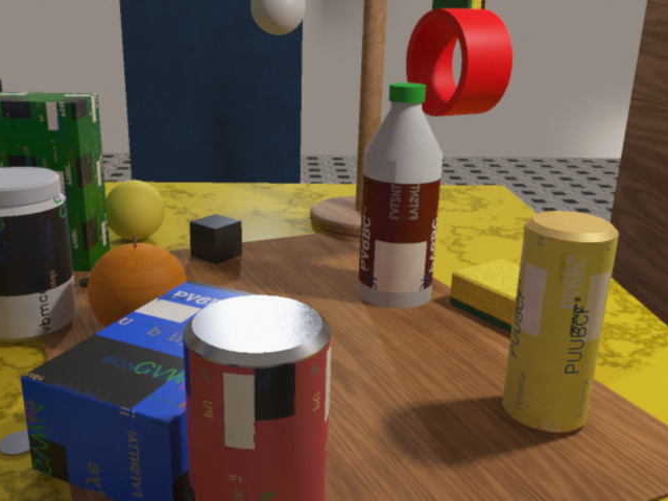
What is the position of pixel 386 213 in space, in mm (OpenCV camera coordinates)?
(45, -31, 606)

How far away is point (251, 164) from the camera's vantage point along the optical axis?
5.861 ft

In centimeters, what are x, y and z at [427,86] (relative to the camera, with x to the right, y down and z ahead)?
(8.9, -15.6, 68.1)

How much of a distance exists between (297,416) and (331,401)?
0.186 m

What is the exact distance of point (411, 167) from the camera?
1.938 ft

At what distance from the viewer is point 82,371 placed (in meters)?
0.389

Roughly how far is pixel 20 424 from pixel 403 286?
326mm

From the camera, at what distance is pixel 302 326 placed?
1.026ft

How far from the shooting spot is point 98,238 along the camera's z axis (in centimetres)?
71.1

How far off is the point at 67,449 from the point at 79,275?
1.075 feet

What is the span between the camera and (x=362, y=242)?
637mm

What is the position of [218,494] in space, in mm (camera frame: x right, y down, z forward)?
(-51, 107, 311)

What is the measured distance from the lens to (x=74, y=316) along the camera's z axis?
578mm

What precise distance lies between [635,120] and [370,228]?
60.7 centimetres

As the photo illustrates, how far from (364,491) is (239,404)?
5.45 inches

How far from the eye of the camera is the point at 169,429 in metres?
0.346

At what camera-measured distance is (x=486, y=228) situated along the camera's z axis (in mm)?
874
